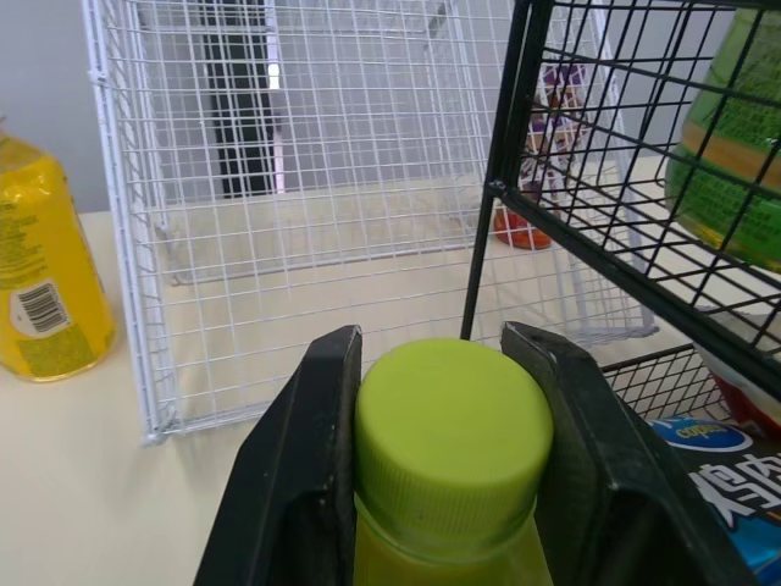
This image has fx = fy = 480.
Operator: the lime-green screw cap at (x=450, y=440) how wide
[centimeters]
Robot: 2.8 centimeters
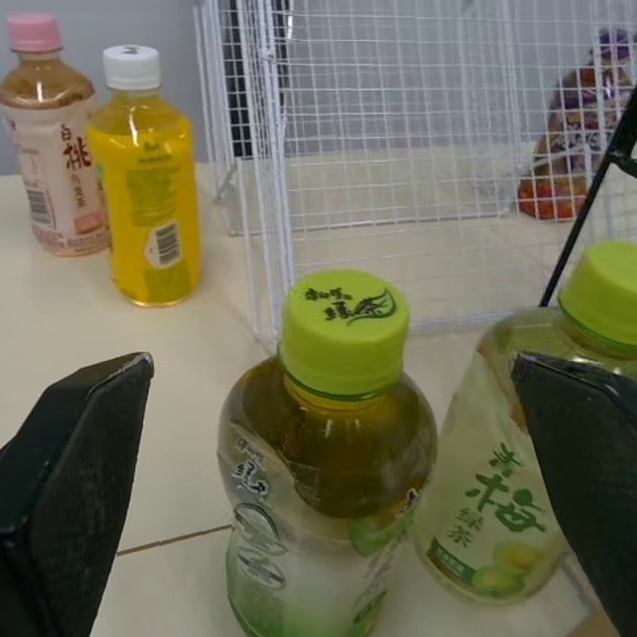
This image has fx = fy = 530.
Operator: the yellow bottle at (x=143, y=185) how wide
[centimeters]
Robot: 5.6 centimeters
